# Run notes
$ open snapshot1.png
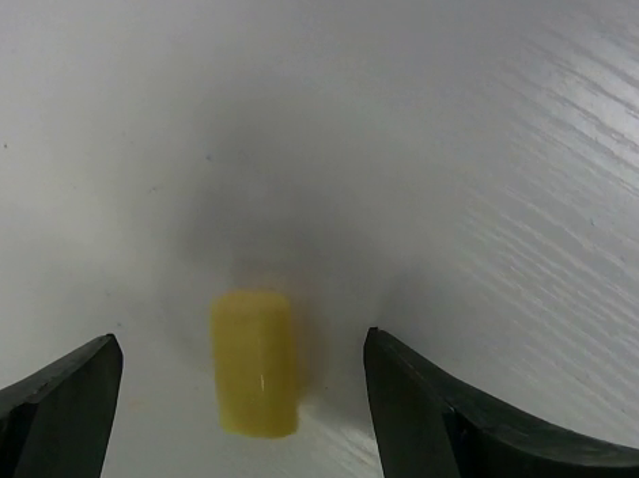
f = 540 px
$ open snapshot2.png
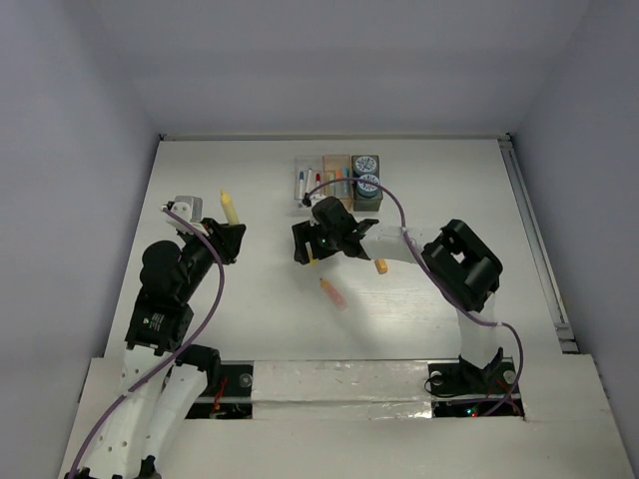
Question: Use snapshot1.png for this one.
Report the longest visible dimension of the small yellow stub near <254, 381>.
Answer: 4 centimetres

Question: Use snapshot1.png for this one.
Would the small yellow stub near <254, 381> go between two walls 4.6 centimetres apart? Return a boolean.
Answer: true

